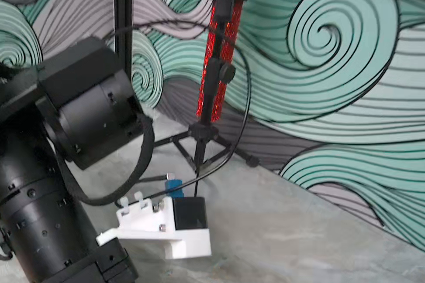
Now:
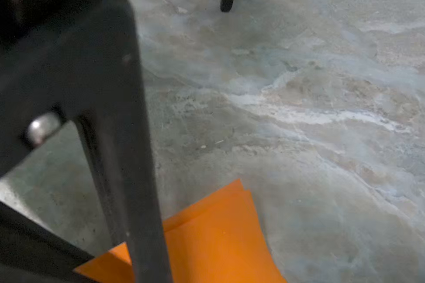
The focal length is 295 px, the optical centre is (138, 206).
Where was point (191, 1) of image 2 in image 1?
hidden
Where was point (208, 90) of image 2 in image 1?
[179, 267]
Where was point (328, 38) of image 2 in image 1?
[245, 241]
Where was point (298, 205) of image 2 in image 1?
out of view
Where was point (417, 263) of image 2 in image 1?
out of view
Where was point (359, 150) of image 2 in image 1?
out of view
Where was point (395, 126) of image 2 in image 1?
out of view
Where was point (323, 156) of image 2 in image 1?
out of view
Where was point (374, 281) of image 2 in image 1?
out of view
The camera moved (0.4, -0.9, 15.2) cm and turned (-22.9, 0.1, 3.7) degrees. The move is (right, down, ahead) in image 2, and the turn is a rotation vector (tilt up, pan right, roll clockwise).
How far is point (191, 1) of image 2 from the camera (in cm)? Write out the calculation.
Same point in image 1: hidden, so can't triangulate
Depth ≈ 21.0 cm
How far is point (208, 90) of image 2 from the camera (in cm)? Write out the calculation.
Same point in image 1: (179, 267)
Lens distortion: small, but non-square pixels can throw off triangulation
Depth ≈ 16.4 cm
